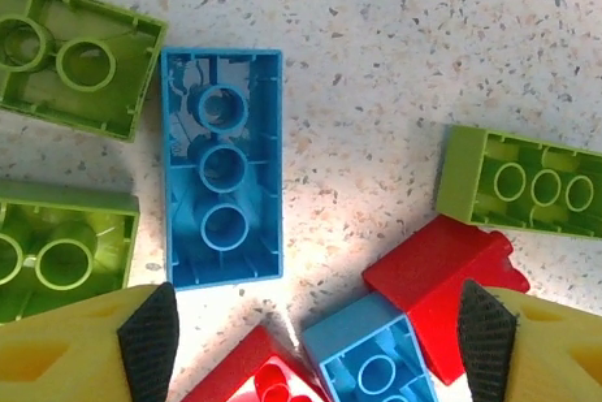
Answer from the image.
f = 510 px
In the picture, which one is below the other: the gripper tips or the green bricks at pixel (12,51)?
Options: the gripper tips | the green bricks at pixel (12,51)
the gripper tips
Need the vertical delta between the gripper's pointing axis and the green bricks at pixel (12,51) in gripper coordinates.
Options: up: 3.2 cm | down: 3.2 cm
up: 3.2 cm
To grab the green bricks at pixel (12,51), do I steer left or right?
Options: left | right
left
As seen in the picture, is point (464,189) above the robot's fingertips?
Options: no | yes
yes
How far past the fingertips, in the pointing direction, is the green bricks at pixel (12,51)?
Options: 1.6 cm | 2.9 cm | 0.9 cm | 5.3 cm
5.3 cm
